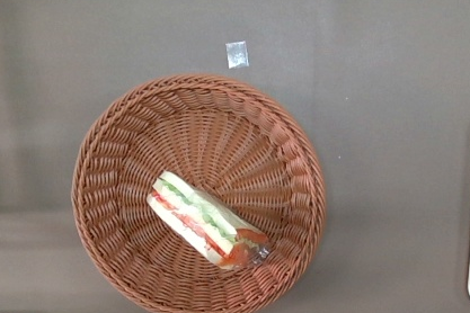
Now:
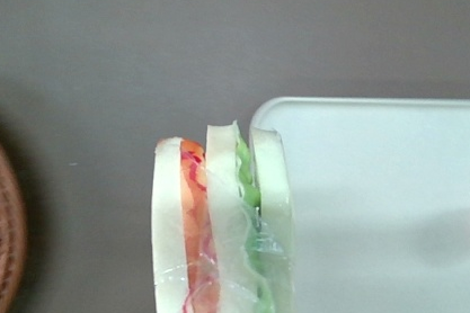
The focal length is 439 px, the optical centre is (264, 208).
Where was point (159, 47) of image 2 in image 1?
[412, 67]
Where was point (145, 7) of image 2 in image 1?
[404, 36]
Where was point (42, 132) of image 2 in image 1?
[318, 132]
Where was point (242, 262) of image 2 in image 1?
out of view
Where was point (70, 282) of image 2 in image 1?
[330, 246]
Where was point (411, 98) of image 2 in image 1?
out of view
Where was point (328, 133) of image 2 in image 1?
out of view
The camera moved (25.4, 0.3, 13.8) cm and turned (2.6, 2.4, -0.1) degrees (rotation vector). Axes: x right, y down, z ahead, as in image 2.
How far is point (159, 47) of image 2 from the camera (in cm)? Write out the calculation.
Match in image 1: (412, 67)
Lens distortion: small
Without the rotation = (412, 67) rotated by (-2.6, -2.4, 0.1) degrees = (390, 91)
Shift in x = 390 - 159 = 231 px
Pixels from centre = 390 - 264 = 126 px
Depth = (focal length · move right - pixels from centre · move ahead) / shift = (439 · 25.4 - 126 · 13.8) / 231 = (11150.6 - 1738.8) / 231 = 9411.8 / 231 = 40.7 cm
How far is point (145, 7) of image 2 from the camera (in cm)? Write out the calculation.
Match in image 1: (404, 36)
Lens distortion: small
Without the rotation = (404, 36) rotated by (-2.6, -2.4, 0.1) degrees = (382, 61)
Shift in x = 382 - 145 = 237 px
Pixels from centre = 382 - 264 = 118 px
Depth = (focal length · move right - pixels from centre · move ahead) / shift = (439 · 25.4 - 118 · 13.8) / 237 = (11150.6 - 1628.4) / 237 = 9522.2 / 237 = 40.2 cm
